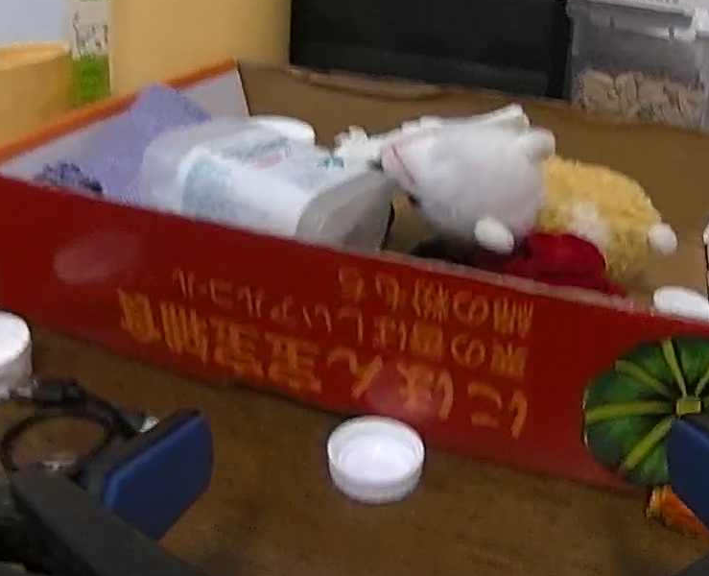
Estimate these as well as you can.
What depth does the camera see the white plush toy seen at (481, 172) at? Roughly is fine.
25 cm
Say which is nearer to the lens: the seed container seen at (634, 57) or the white plastic bottle seen at (260, 177).
the white plastic bottle
So how far away from us is the small white cap seen at (375, 460) in this picture? Roughly is fine.
22 cm
Depth estimate for the surface at (115, 43), please. Roughly is fine.
47 cm
Quick one: depth of the red cardboard box seen at (346, 325)? Roughly is fine.
22 cm
